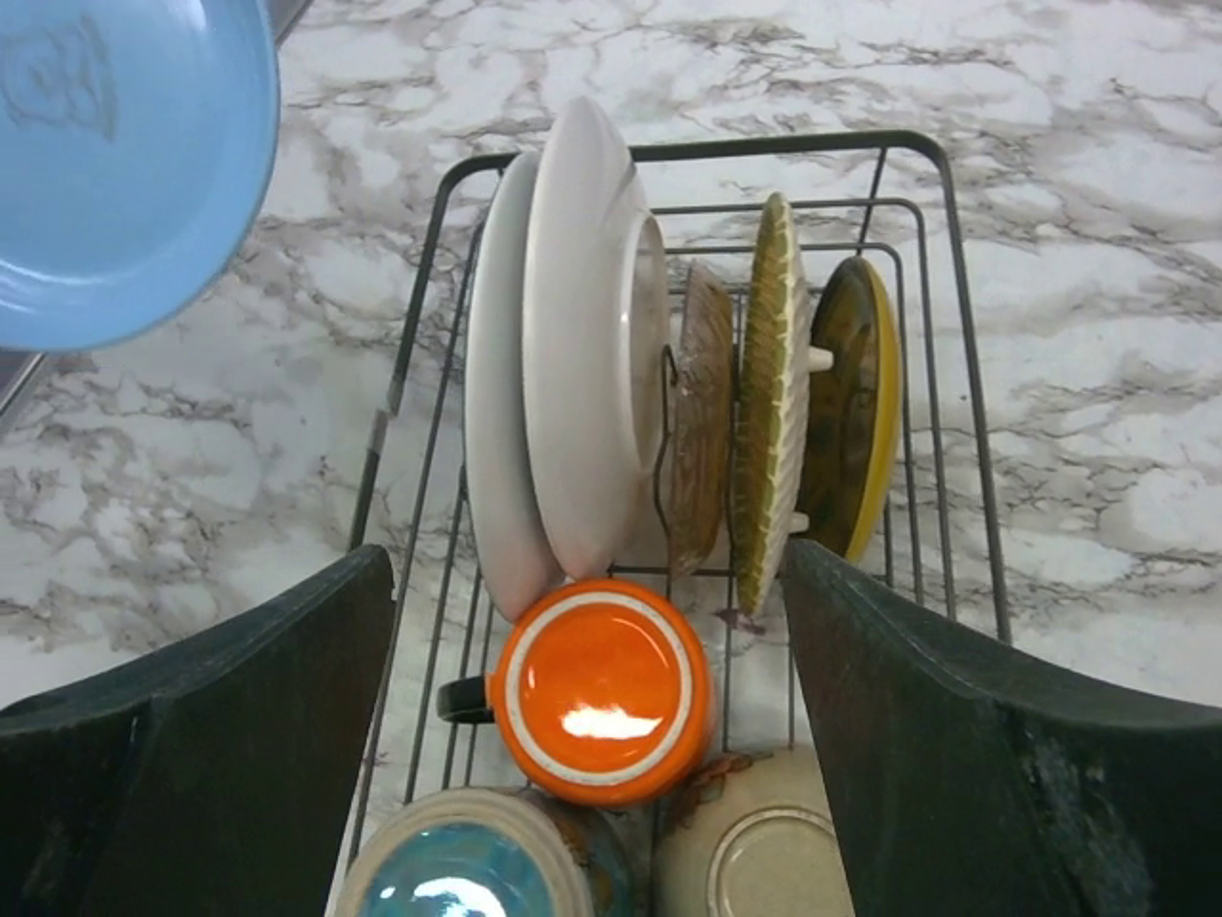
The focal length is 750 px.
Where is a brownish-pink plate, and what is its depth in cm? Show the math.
Position in the image: (701, 409)
Opposite edges: (689, 573), (711, 272)
Size in pixels = √((711 − 689)² + (573 − 272)²) = 302 px
Real size ≈ 12.6 cm
Depth = focal length × real size ÷ size in pixels = 750 × 12.6 ÷ 302 = 31.3 cm
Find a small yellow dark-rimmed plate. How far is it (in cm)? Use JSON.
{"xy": [854, 402], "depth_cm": 28.0}
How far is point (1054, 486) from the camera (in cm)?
38.6
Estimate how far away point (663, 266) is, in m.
0.31
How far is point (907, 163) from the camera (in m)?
0.48
